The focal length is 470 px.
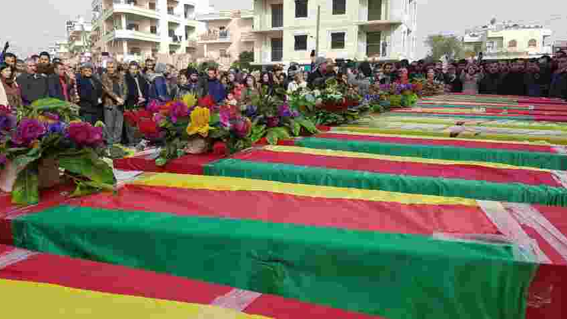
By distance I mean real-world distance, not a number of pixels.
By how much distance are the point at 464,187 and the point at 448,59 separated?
42.7 feet

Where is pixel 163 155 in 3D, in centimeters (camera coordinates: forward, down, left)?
(236, -2, 61)

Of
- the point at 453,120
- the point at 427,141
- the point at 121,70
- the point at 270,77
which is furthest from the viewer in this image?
the point at 270,77

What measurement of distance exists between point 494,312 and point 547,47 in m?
51.1

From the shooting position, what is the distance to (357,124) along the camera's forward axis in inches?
154

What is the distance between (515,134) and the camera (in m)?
3.34

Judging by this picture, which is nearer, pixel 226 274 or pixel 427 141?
pixel 226 274

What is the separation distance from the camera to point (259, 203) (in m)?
1.60

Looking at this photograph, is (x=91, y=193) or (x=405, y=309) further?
(x=91, y=193)

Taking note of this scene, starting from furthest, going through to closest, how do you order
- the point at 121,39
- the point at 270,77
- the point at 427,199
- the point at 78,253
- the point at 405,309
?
1. the point at 121,39
2. the point at 270,77
3. the point at 427,199
4. the point at 78,253
5. the point at 405,309

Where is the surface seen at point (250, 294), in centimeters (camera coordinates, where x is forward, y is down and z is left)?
(102, 30, 7)

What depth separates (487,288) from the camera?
111 centimetres

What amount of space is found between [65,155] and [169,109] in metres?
0.83

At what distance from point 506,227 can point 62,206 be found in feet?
4.57

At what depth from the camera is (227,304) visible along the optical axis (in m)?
0.95

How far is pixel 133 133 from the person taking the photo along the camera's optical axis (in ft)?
19.5

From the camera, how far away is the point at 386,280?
1160 millimetres

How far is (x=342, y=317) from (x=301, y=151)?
1732 mm

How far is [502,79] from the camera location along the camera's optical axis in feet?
34.3

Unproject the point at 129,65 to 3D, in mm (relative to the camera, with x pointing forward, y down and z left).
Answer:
(7041, -1436, 2351)

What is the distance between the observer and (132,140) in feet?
20.0

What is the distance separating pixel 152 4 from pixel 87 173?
35.7 metres

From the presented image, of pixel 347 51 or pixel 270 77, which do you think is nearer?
pixel 270 77
